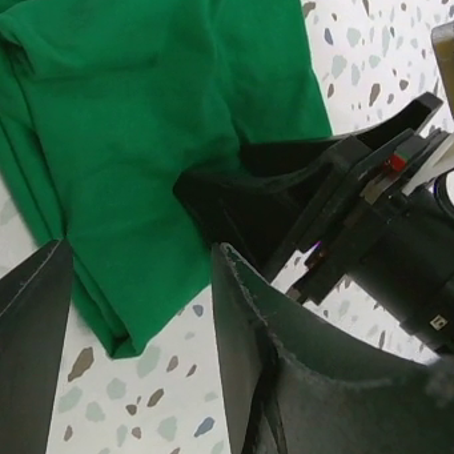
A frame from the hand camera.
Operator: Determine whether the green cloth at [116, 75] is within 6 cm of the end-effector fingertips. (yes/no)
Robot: No
